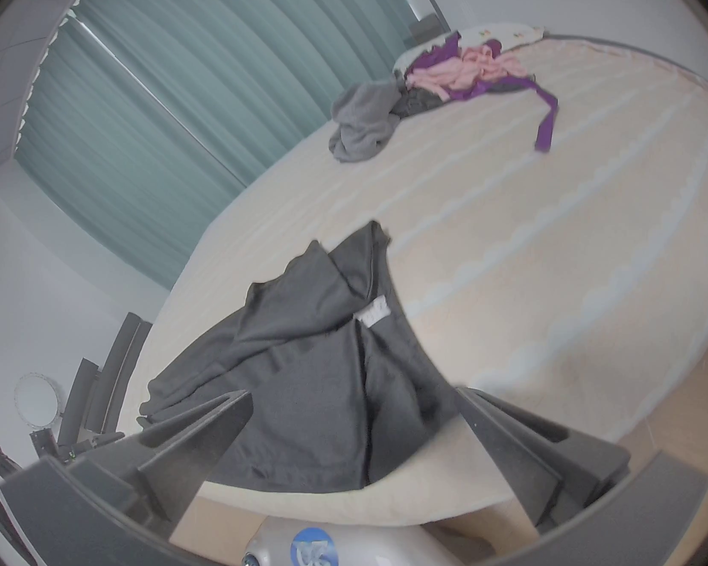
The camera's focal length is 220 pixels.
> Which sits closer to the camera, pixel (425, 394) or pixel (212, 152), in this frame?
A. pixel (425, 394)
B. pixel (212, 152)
A
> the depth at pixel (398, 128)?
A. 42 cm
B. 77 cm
A
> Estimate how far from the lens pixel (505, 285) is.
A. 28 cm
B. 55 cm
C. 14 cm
C
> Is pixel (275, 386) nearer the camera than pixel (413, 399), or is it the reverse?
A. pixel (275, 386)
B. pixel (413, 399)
B
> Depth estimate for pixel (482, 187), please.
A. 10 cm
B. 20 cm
B
